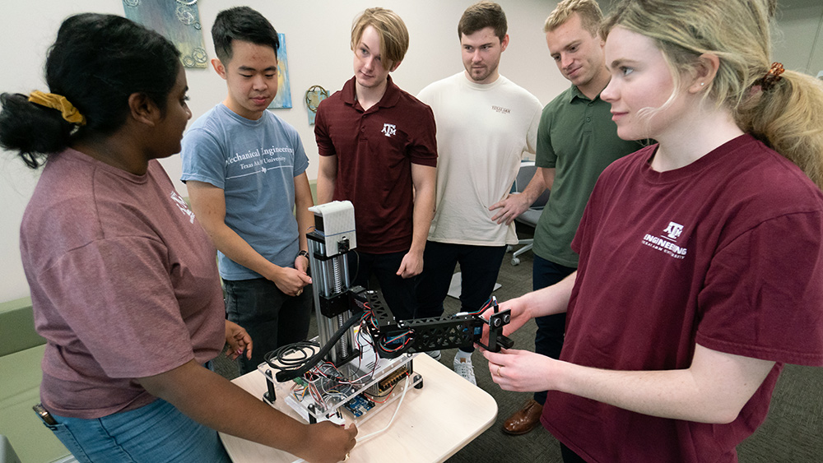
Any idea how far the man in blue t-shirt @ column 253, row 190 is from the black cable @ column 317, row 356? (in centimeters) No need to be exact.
It comes to 65 cm.
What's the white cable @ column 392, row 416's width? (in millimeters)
Close to 6 mm.
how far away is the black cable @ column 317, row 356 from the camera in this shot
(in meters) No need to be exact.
Depth: 0.93 m.
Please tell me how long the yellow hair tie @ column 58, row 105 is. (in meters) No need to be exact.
About 0.09 m.
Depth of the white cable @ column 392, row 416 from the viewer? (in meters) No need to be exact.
The camera is 1.02 m from the white cable @ column 392, row 416.
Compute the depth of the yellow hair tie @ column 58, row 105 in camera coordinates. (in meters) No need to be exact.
About 0.73 m from the camera.
